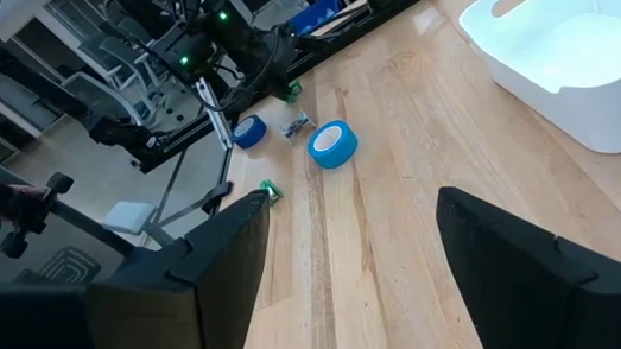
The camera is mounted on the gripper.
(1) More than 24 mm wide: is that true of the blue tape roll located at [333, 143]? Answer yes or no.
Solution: yes
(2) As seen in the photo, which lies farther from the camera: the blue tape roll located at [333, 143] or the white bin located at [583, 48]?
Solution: blue tape roll
